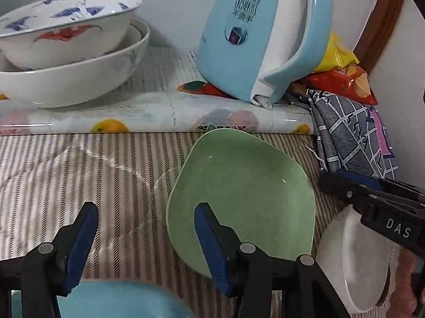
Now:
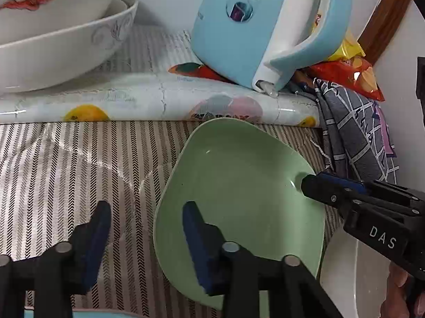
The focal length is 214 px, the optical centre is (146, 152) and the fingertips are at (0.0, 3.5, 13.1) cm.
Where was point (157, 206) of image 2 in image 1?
[168, 200]
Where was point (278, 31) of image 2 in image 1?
[270, 50]
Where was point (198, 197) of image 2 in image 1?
[204, 196]
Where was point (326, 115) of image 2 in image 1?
[318, 122]
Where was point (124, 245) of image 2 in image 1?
[142, 232]
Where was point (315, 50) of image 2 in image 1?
[301, 64]
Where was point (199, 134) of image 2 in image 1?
[202, 142]
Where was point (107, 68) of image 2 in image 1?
[125, 87]
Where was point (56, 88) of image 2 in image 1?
[83, 104]
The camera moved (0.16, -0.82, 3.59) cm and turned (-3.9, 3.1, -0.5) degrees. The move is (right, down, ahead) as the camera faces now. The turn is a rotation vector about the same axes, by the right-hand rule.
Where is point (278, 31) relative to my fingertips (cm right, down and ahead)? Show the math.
Match in image 1: (270, 50)
Lens distortion: too large to triangulate
Estimated depth ≈ 14.8 cm
Right of the camera ≈ 12.4 cm
Down from the camera ≈ -11.4 cm
From the fingertips = (right, down, depth) - fingertips = (12.4, -11.4, 14.8) - (0.0, 3.5, 13.1) = (12.4, -14.9, 1.7) cm
Between the fingers? no
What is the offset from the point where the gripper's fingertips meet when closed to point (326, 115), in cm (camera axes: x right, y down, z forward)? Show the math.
Match in image 1: (318, 122)
Lens distortion: too large to triangulate
Estimated depth ≈ 18.3 cm
Right of the camera ≈ 21.2 cm
Down from the camera ≈ -4.4 cm
From the fingertips = (right, down, depth) - fingertips = (21.2, -4.4, 18.3) - (0.0, 3.5, 13.1) = (21.2, -7.9, 5.2) cm
Between the fingers? no
